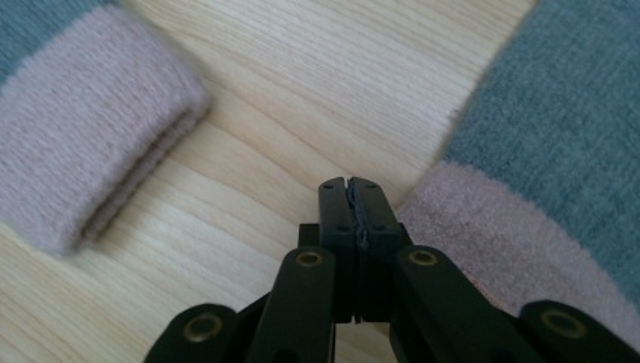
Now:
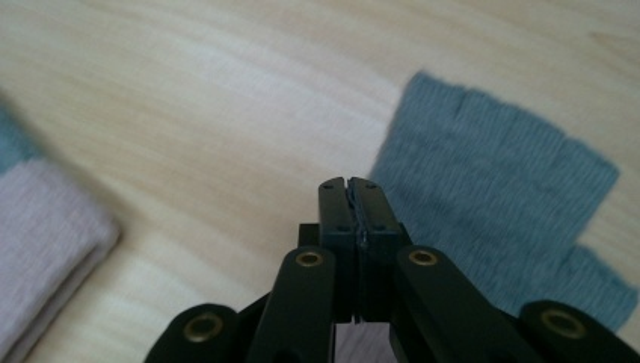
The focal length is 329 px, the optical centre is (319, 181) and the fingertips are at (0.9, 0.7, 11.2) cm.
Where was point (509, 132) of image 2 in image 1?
out of view
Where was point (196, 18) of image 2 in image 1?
out of view
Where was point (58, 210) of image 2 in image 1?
[146, 62]
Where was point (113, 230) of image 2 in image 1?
[206, 96]
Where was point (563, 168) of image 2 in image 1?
out of view
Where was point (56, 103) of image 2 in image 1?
out of view
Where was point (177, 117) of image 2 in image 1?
out of view
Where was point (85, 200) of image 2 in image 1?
[174, 56]
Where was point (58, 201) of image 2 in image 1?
[145, 52]
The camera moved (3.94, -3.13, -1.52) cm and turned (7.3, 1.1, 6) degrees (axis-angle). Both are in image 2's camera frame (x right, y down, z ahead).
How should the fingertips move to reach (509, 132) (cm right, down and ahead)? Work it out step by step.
In image 1: out of view, so can't triangulate
Depth ≈ 14.2 cm
Right of the camera = (x - centre x) × depth / focal length = (509 - 319) × 14.2 / 329 = 8.2 cm
Down from the camera = (y - centre y) × depth / focal length = (132 - 181) × 14.2 / 329 = -2.1 cm
From the fingertips = (right, down, depth) - fingertips = (8.2, -2.1, 14.2) - (0.9, 0.7, 11.2) = (7.3, -2.8, 3.0) cm
Is that point where the fingertips would close? no
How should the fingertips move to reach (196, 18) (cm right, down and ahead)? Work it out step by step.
In image 1: out of view, so can't triangulate
Depth ≈ 16.3 cm
Right of the camera = (x - centre x) × depth / focal length = (196 - 319) × 16.3 / 329 = -6.1 cm
Down from the camera = (y - centre y) × depth / focal length = (18 - 181) × 16.3 / 329 = -8.1 cm
From the fingertips = (right, down, depth) - fingertips = (-6.1, -8.1, 16.3) - (0.9, 0.7, 11.2) = (-7.0, -8.8, 5.1) cm
Is that point where the fingertips would close? no
